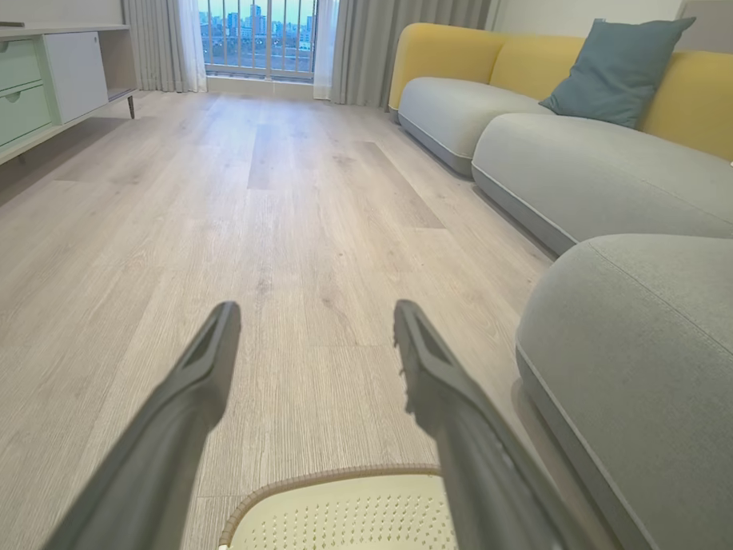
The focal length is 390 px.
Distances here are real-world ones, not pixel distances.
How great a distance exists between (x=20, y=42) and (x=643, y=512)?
1837mm

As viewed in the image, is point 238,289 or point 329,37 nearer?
point 238,289

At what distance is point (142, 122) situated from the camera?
2.170 meters

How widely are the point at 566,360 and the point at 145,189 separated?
4.706 ft

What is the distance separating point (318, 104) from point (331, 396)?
3166 millimetres

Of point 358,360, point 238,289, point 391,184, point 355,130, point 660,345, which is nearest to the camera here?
point 660,345

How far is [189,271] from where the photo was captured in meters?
0.987

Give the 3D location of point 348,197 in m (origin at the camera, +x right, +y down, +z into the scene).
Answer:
(-0.076, -0.315, 1.583)

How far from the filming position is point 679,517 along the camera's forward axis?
42.6cm

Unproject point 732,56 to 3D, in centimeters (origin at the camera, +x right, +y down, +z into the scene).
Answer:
(128.3, -76.6, 139.9)

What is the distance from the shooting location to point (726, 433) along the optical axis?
396 millimetres

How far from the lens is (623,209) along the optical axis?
3.449 feet

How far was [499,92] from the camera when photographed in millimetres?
2183

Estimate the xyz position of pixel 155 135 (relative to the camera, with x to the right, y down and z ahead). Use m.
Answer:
(-1.129, -0.747, 1.972)

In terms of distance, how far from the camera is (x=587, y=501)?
0.622 metres

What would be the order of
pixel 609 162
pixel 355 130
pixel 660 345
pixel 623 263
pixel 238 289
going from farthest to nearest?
pixel 355 130
pixel 609 162
pixel 238 289
pixel 623 263
pixel 660 345

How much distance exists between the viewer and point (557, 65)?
7.034 feet

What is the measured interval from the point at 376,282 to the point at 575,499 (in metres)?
0.627

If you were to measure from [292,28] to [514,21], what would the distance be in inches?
73.64

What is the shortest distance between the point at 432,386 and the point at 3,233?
55.50 inches

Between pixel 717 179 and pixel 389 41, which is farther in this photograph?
pixel 389 41

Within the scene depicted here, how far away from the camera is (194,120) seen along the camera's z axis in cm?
235.2

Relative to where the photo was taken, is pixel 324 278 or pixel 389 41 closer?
pixel 324 278
